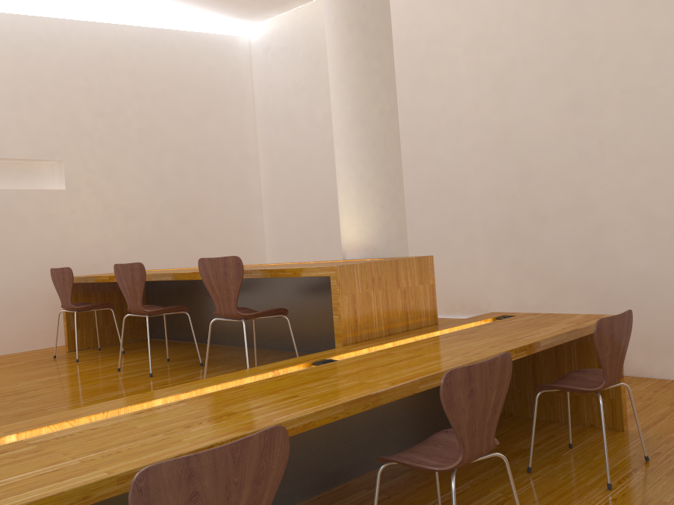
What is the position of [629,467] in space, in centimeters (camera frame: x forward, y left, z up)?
(295, -130, -95)

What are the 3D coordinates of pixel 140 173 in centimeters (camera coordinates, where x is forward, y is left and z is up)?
(643, 191, 77)

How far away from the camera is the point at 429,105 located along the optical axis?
5.77 meters

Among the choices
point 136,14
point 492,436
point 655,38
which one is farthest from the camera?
point 136,14

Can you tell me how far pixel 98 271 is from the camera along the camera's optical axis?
6.09 m

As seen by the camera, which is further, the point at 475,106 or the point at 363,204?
the point at 475,106

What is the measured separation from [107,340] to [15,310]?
814mm

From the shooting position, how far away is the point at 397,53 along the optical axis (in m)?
5.99

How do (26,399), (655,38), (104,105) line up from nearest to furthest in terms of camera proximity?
(26,399) → (655,38) → (104,105)

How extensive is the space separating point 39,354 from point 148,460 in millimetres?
4252

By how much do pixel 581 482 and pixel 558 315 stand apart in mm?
1061

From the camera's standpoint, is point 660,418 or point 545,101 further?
point 545,101

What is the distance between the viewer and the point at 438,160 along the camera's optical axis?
574 centimetres

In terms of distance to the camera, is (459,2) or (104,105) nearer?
(459,2)

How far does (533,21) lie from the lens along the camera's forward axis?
5045 mm

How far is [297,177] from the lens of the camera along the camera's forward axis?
704 centimetres

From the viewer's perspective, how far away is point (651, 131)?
14.8ft

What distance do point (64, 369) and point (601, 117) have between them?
13.6ft

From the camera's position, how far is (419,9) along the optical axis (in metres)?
5.79

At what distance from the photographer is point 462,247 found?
5627 mm

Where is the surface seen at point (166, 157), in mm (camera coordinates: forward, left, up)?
(6637, 1720, 954)

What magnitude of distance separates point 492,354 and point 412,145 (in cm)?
359

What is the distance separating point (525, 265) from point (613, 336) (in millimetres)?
2442
